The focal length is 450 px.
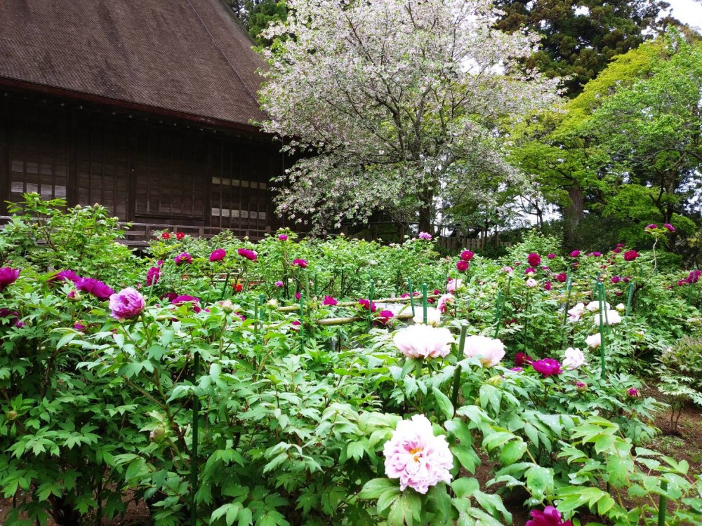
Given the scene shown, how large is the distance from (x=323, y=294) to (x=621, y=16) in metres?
24.7

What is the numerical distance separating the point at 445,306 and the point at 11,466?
7.10 feet

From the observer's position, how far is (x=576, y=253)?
5277mm

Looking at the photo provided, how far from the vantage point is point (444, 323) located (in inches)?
98.2

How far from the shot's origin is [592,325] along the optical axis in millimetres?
3102

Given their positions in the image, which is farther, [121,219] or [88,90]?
[121,219]

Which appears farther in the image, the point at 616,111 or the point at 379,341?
the point at 616,111

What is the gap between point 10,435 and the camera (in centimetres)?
157

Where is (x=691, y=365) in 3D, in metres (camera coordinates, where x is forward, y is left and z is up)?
(3.58, -2.68, -0.80)

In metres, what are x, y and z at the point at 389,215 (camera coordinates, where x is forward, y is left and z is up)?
(13.19, -1.13, 1.38)

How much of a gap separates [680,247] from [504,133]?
7356 millimetres

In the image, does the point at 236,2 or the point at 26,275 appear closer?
the point at 26,275

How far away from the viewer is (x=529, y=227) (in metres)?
19.3

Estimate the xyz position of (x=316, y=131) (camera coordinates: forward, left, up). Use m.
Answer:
(11.05, 0.85, 3.20)

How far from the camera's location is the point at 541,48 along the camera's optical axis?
21.0 metres

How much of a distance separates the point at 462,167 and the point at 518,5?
16.7 m

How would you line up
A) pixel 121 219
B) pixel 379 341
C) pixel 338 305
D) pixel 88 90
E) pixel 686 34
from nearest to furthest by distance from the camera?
pixel 379 341
pixel 338 305
pixel 88 90
pixel 121 219
pixel 686 34

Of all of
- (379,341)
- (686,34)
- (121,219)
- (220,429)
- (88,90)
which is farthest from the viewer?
(686,34)

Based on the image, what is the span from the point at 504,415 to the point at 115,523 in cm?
169

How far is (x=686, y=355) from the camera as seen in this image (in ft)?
12.1

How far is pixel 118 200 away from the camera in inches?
384

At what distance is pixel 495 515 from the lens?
1118mm

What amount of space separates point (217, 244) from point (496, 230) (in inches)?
527
